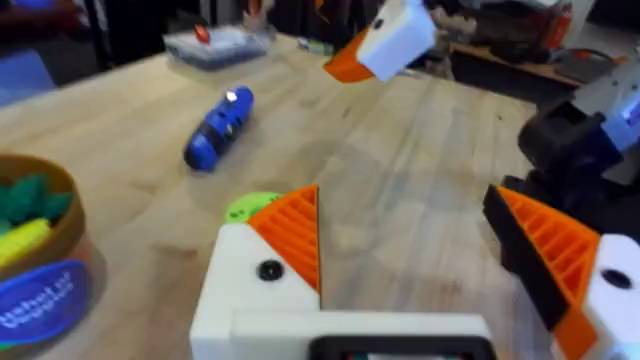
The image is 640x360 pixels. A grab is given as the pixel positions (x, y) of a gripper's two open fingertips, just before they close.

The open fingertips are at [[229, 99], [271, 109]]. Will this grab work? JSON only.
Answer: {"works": false, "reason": "off_balance"}

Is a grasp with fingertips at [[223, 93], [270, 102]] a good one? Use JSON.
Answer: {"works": false, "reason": "misses"}

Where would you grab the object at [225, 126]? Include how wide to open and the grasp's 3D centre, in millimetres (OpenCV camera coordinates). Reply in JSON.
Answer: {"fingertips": [[190, 131], [247, 142]], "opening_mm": 84, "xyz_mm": [-141, -67, 521]}

